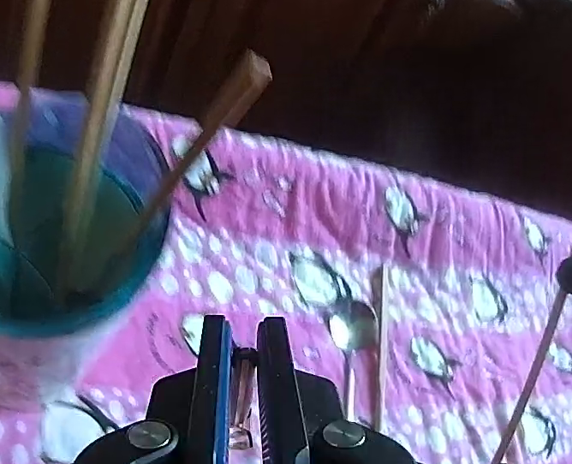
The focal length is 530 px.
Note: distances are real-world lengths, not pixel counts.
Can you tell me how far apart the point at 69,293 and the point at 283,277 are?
192mm

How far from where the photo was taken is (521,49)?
43.86 inches

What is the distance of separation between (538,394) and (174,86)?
2.738 feet

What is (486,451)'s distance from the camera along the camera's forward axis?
0.377 m

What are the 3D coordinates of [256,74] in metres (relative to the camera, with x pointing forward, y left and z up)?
(0.200, 0.011, 0.062)

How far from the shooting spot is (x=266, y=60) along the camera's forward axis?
99.1cm

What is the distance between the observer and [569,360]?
1.630 ft

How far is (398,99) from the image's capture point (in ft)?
3.756

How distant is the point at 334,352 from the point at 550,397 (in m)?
0.239

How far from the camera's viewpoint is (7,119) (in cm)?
22.9

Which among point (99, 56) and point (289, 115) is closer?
point (99, 56)

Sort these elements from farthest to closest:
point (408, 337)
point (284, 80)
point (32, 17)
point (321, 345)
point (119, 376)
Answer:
point (284, 80) → point (408, 337) → point (321, 345) → point (119, 376) → point (32, 17)

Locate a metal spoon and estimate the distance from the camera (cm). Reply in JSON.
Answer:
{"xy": [353, 324], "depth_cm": 41.1}

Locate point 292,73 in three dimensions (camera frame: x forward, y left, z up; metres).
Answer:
(1.029, -0.016, 0.318)

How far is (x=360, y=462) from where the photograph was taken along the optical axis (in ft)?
0.246

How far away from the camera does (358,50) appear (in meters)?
1.022

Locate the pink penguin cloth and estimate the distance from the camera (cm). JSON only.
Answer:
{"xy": [434, 197], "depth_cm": 48.9}

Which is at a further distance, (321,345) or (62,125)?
(321,345)

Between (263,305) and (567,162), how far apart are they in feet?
3.185
